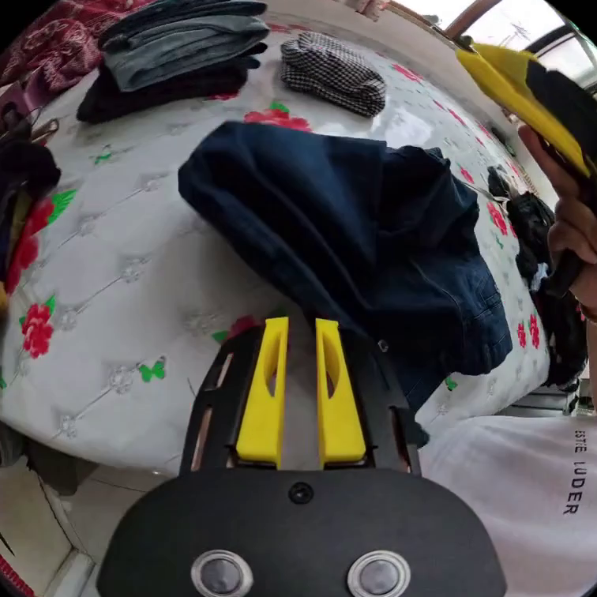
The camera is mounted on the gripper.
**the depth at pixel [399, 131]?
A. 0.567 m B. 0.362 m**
A

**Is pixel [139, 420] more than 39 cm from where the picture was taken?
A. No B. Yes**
A

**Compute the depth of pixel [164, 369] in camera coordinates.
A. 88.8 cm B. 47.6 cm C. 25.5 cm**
C

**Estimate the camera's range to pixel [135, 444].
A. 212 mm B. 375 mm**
A

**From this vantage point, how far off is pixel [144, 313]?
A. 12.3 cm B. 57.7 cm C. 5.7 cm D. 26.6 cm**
D

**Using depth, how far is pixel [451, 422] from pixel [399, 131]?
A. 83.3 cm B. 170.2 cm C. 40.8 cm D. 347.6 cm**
A

